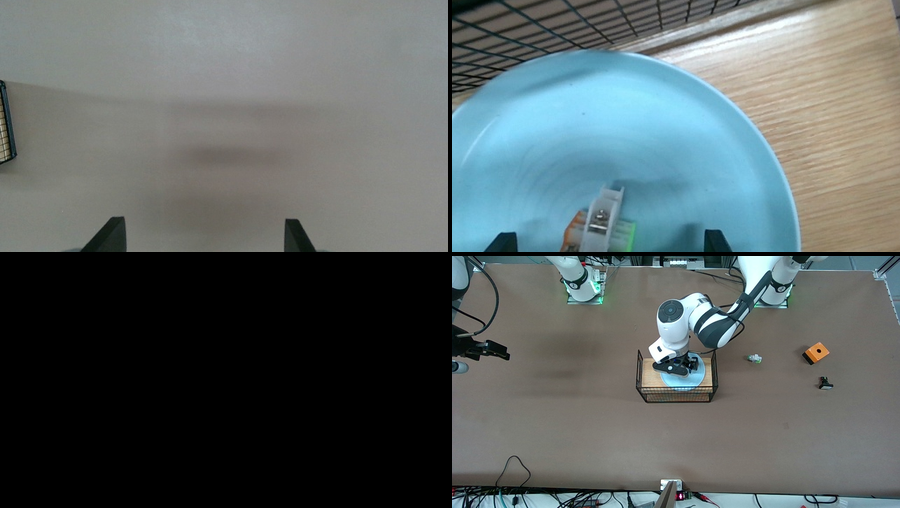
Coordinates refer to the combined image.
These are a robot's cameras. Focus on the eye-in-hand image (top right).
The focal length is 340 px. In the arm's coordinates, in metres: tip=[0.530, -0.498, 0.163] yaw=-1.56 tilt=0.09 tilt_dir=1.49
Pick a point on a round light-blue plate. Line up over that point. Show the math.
Round light-blue plate: pixel (614, 136)
Where the gripper would land: (612, 240)
Gap right in the picture ≈ 0.000 m
Gap up in the picture ≈ 0.048 m
Picture right, in the arm's axes = (cos(yaw), sin(yaw)) = (cos(-1.56), sin(-1.56)) = (0.011, -1.000)
Picture up, in the arm's axes = (-sin(yaw), cos(yaw)) = (1.000, 0.011)
Move = gap right × picture right + gap up × picture up = 0.000 × (0.011, -1.000) + 0.048 × (1.000, 0.011) = (0.048, 0.001) m
Target = tip + move = (0.530, -0.498) + (0.048, 0.001) = (0.578, -0.497) m
Distance to move = √(0.048² + 0.001²) = 0.048 m
Lined up already (within 0.02 m)? 0.048 ≥ 0.02, so no
